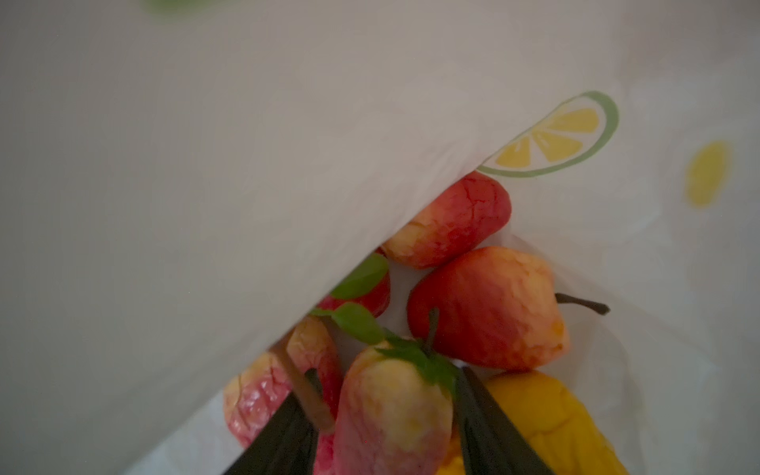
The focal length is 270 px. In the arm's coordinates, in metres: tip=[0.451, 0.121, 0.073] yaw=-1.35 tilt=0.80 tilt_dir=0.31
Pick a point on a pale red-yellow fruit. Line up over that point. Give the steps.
Pale red-yellow fruit: at (391, 415)
Going straight down, the gripper lands at: (387, 378)
Error right in the image ≈ 0.002 m
Error up in the image ≈ -0.011 m
Image right, in the arm's axes = (cos(yaw), sin(yaw)) = (cos(-1.35), sin(-1.35)) = (0.219, -0.976)
Image up, in the arm's axes = (-sin(yaw), cos(yaw)) = (0.976, 0.219)
Move = error right × image right + error up × image up = 0.002 × (0.219, -0.976) + (-0.011) × (0.976, 0.219) = (-0.010, -0.004) m
New position = tip + move = (0.451, 0.121) + (-0.010, -0.004) = (0.441, 0.117) m
Length of the move = √((-0.010)² + (-0.004)²) = 0.011 m
Lined up to begin with (within 0.02 m)? 0.011 < 0.02, so yes
